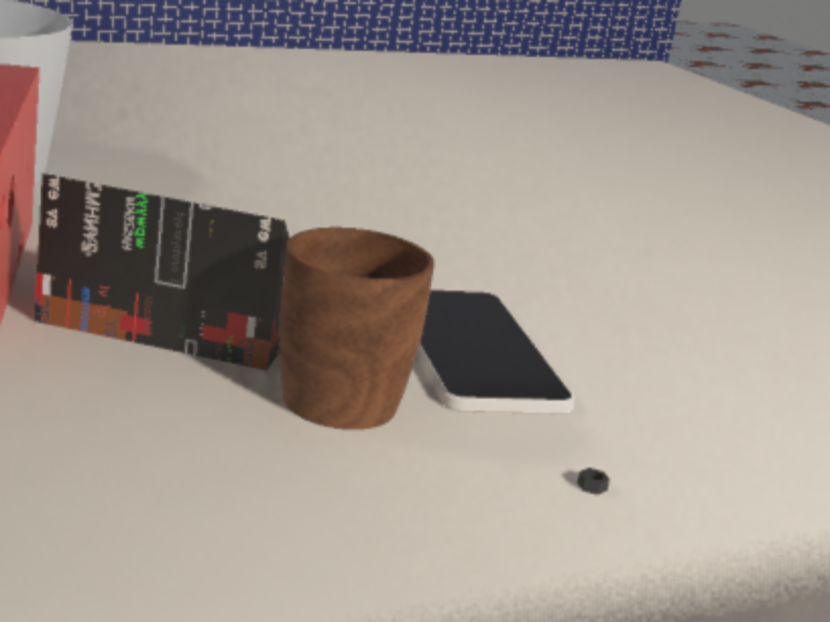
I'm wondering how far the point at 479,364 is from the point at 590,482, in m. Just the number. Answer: 0.12
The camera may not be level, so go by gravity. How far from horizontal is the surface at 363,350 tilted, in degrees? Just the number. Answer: 86
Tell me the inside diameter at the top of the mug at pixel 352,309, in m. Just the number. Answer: 0.07
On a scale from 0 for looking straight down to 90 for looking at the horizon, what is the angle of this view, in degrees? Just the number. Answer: 68
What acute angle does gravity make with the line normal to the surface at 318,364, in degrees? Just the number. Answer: 84
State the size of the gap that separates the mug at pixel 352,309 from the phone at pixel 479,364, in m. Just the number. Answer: 0.02
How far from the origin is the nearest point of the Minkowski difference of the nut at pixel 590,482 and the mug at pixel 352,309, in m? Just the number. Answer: 0.10
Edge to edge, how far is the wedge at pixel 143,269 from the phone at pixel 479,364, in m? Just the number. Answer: 0.05
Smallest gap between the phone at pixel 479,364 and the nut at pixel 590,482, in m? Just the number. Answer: 0.07
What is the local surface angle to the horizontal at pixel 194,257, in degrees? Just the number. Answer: 90
